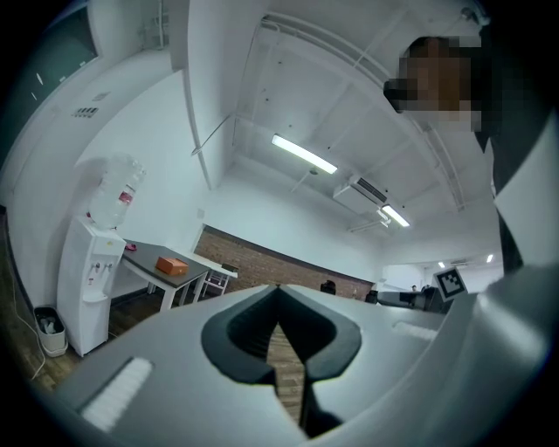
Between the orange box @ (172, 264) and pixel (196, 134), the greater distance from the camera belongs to pixel (196, 134).
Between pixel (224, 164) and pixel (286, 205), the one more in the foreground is pixel (224, 164).
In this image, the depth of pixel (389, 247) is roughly 11.4ft.
